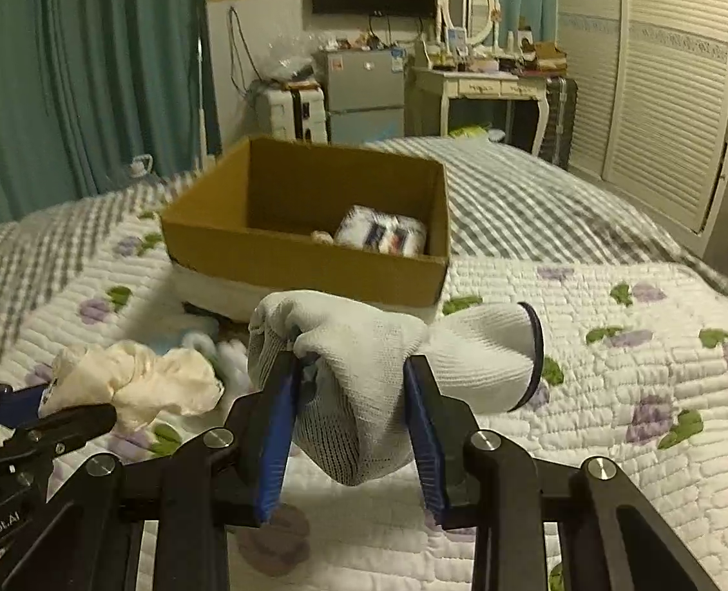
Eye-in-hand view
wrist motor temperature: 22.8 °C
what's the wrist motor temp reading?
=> 22.8 °C
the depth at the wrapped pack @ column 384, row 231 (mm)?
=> 366
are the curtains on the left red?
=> No, they're teal.
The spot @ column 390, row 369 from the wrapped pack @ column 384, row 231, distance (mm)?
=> 261
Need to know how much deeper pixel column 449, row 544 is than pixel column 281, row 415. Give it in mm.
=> 98
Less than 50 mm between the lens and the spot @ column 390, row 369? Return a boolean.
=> False
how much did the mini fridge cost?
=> can't tell from a photo
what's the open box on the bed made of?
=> It looks like brown cardboard.
